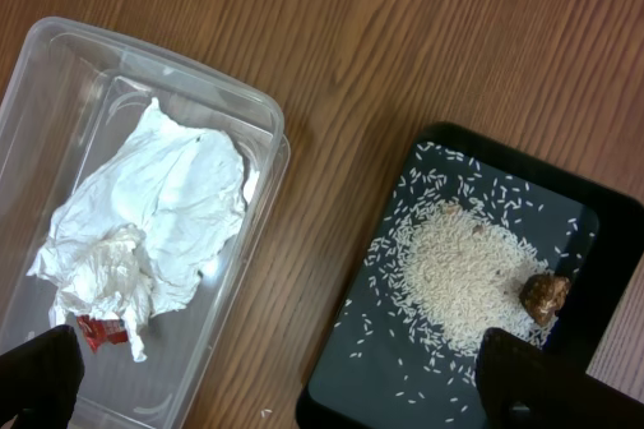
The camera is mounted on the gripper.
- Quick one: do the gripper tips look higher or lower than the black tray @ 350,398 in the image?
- Higher
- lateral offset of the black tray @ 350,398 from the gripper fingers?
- Right by 2.5 inches
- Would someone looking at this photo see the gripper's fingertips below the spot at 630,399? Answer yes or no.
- No
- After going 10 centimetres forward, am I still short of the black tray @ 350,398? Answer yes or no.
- Yes
